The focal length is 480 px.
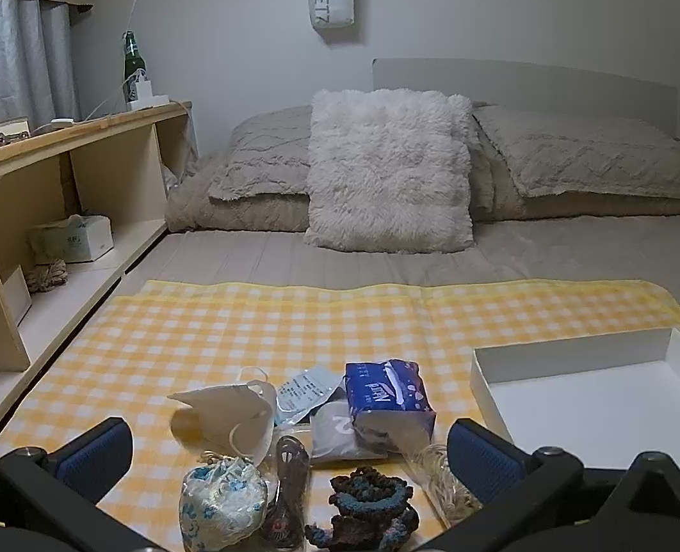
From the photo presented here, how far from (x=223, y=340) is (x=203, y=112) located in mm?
982

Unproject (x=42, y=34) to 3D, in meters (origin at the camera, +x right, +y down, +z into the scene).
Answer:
(-0.784, -0.682, 0.997)

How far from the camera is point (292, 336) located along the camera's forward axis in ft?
2.238

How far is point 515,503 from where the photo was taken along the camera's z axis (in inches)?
2.85

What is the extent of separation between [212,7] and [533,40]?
100.4 cm

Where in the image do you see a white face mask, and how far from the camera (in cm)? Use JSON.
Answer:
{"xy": [226, 407], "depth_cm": 43.3}

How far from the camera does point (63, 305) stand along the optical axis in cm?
69.5

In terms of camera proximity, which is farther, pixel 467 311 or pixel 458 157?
pixel 458 157

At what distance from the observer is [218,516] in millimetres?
313

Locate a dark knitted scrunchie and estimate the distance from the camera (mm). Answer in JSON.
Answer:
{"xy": [371, 506], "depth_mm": 321}

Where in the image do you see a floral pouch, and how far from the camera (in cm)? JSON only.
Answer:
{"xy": [223, 496], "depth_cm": 33.0}

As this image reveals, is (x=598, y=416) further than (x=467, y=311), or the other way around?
(x=467, y=311)

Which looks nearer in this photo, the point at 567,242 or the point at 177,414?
the point at 177,414

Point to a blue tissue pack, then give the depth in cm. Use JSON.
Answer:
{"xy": [387, 397], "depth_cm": 44.6}

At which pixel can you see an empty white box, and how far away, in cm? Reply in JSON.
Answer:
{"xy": [611, 407], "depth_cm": 48.5}

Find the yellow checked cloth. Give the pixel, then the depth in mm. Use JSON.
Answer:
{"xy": [265, 330], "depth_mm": 694}

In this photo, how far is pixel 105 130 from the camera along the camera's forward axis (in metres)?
0.796

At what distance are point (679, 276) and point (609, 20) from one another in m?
1.013

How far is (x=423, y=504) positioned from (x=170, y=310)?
511 mm

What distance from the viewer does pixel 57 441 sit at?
1.397 feet

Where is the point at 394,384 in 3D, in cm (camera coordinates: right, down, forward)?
(5.6, 10.8, 47.0)

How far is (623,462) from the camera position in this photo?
40.2 centimetres

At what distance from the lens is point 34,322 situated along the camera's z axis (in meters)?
0.642
